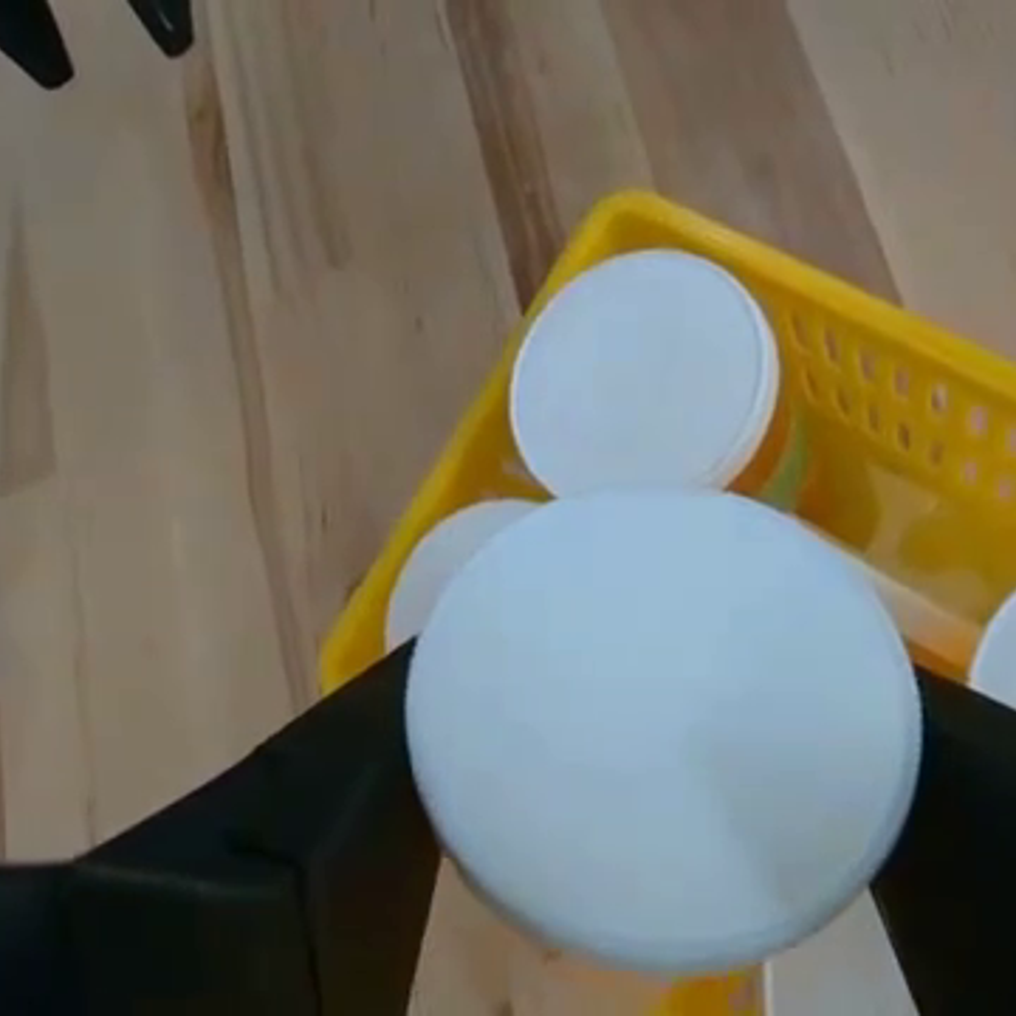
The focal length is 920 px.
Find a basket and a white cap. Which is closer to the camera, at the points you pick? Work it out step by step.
Basket: at (915, 407), depth ≈ 15.3 cm
White cap: at (661, 718), depth ≈ 7.9 cm
Comparison: 7.9 < 15.3
Answer: white cap
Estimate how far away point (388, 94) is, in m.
0.278
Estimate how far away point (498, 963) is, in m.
0.216
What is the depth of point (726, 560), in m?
0.085
